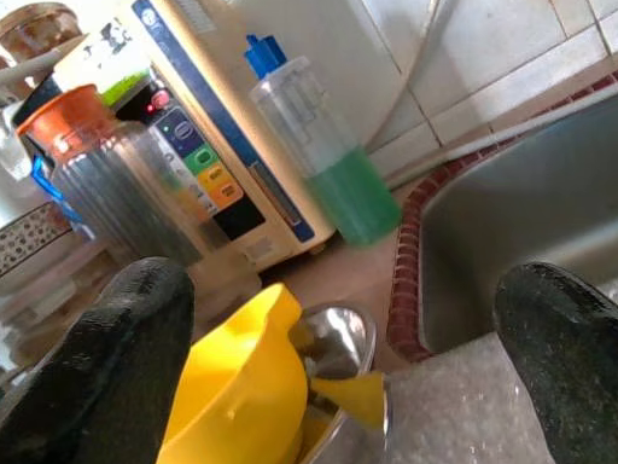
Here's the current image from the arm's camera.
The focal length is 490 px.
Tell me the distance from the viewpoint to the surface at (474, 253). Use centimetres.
Around 47.6 cm.
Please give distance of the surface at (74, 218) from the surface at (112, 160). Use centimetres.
Around 6.4 cm.
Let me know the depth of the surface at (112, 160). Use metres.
Around 0.415 m.
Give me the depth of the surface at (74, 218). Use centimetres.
Around 42.9 cm.
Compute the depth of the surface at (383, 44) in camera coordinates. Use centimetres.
Around 53.7 cm.
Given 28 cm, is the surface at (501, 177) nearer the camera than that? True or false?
False.
